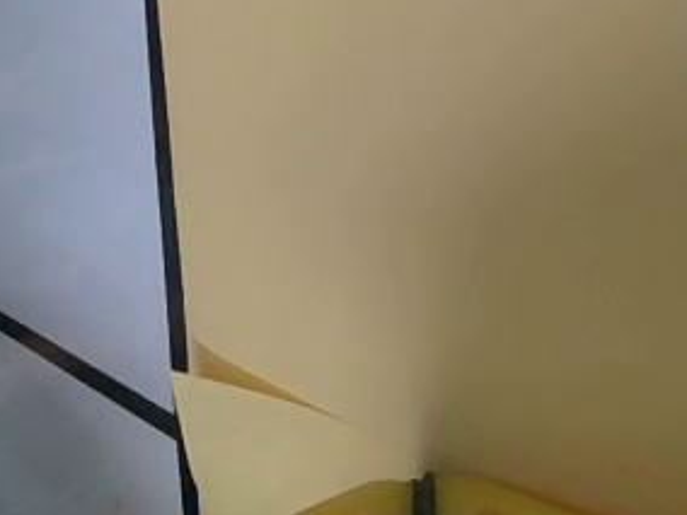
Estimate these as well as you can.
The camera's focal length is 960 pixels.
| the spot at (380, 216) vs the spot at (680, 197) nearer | The spot at (680, 197) |
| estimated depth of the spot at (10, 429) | 17.3 cm |
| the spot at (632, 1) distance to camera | 6.7 cm |
